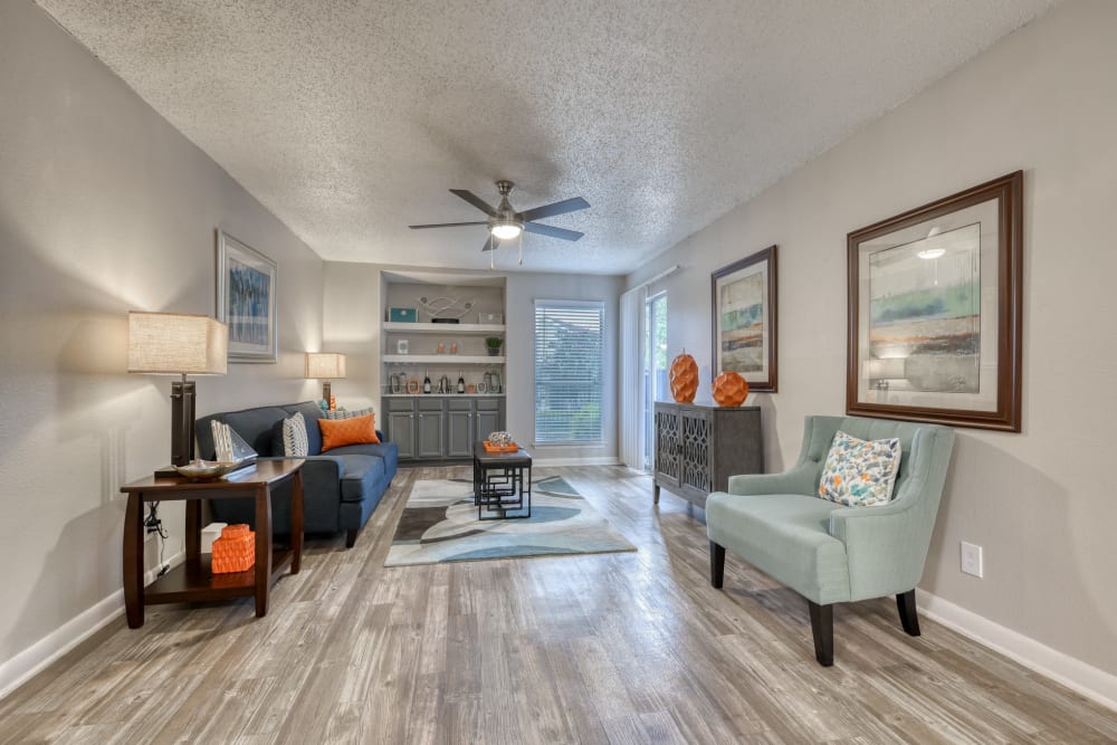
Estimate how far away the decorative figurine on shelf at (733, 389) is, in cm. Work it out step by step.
Opposite edges: (712, 389), (749, 389)
Actual size ≈ 27.0 cm
Size in the image = 749 − 712 = 37 px
Focal length ≈ 520 px
Distance = focal length × actual size ÷ size in the image = 520 × 27.0 ÷ 37 = 379.5 cm
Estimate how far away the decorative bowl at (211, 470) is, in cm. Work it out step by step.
Opposite edges: (175, 468), (242, 467)
Actual size ≈ 30.5 cm
Size in the image = √((242 − 175)² + (468 − 467)²) = 67 px
Distance = focal length × actual size ÷ size in the image = 520 × 30.5 ÷ 67 = 236.7 cm
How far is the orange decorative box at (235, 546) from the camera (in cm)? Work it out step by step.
Opposite edges: (233, 524), (233, 573)
Actual size ≈ 24.0 cm
Size in the image = 573 − 524 = 49 px
Distance = focal length × actual size ÷ size in the image = 520 × 24.0 ÷ 49 = 254.7 cm
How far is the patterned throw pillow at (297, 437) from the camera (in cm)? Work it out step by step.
Opposite edges: (296, 412), (302, 457)
Actual size ≈ 32.3 cm
Size in the image = √((302 − 296)² + (457 − 412)²) = 45 px
Distance = focal length × actual size ÷ size in the image = 520 × 32.3 ÷ 45 = 373.2 cm
